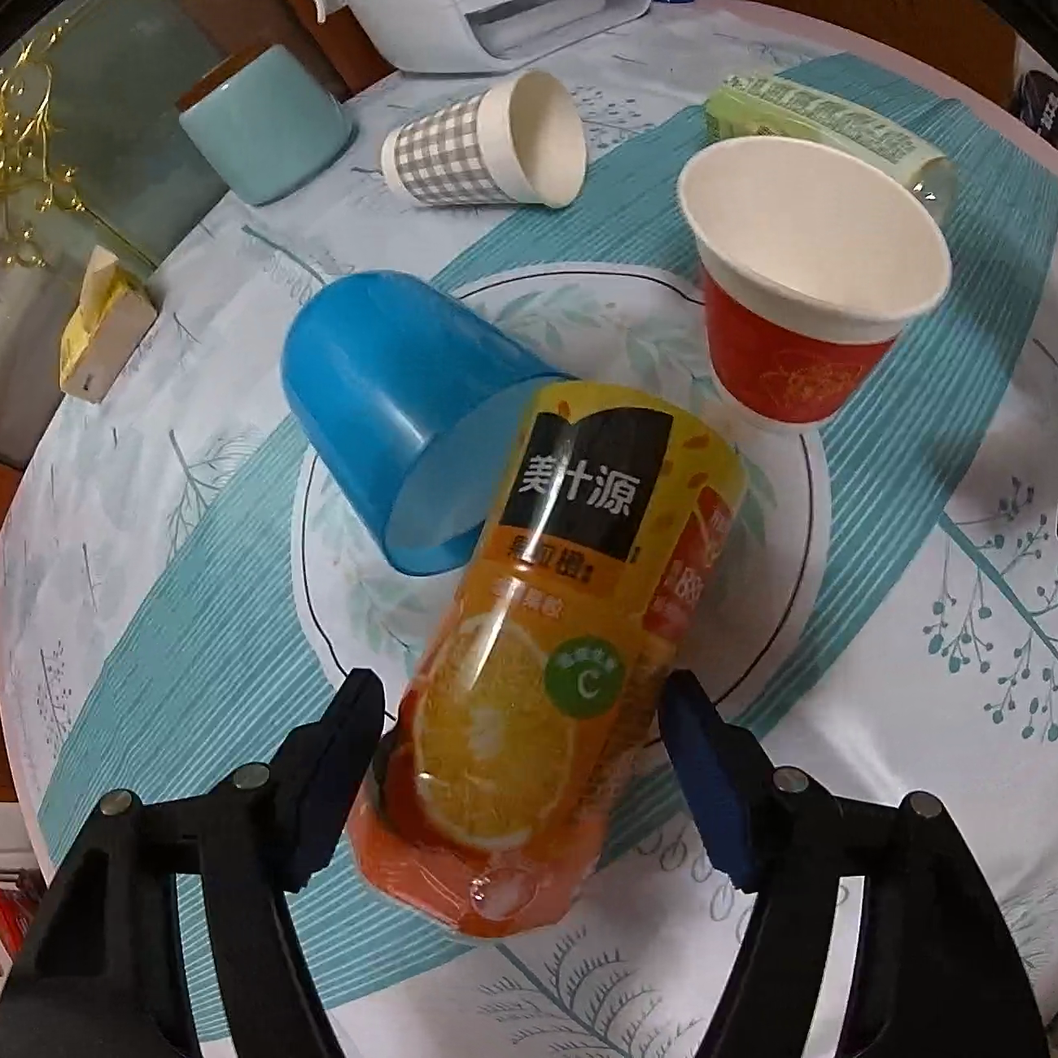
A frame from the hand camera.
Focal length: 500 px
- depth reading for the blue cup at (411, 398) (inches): 4.5
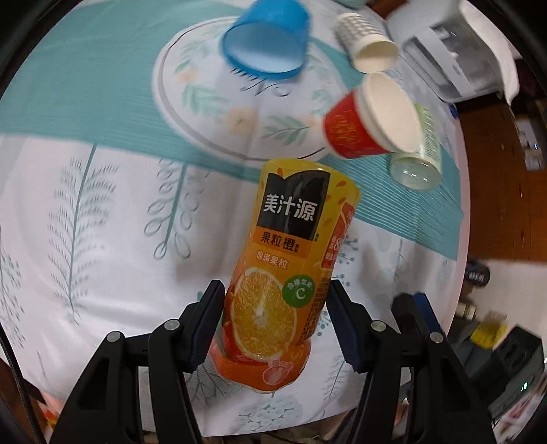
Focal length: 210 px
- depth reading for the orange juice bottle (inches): 3.5
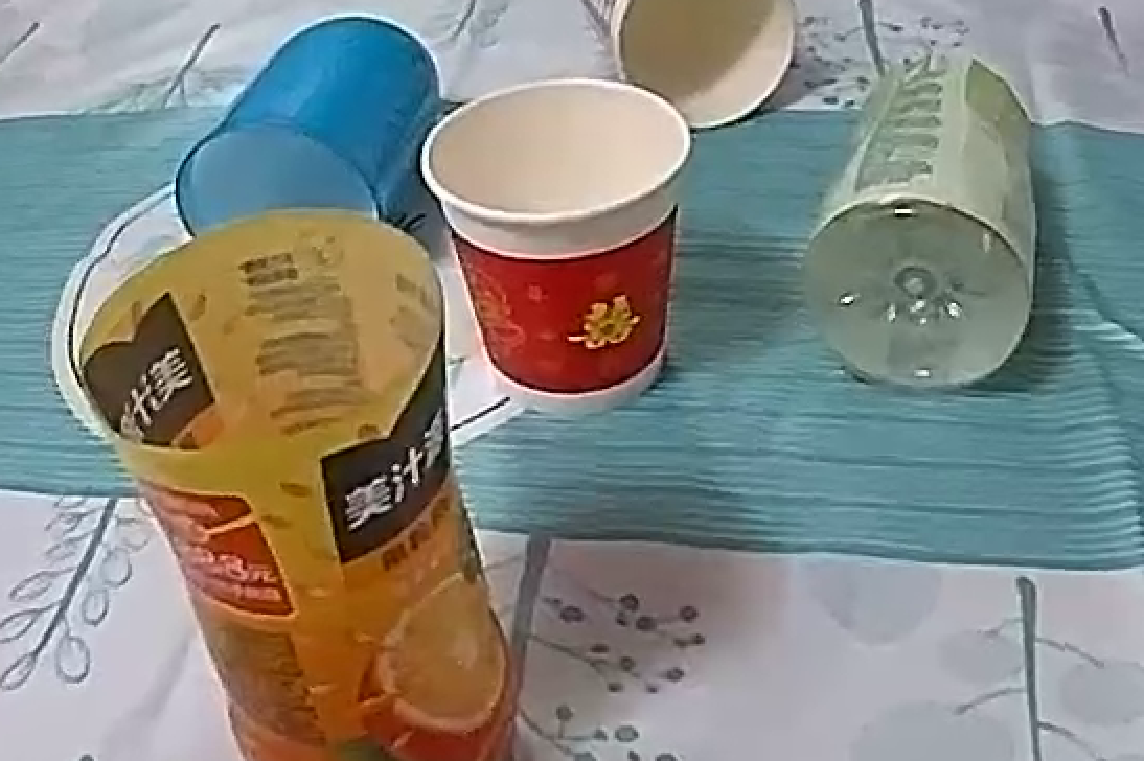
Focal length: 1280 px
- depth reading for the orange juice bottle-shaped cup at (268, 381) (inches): 9.6
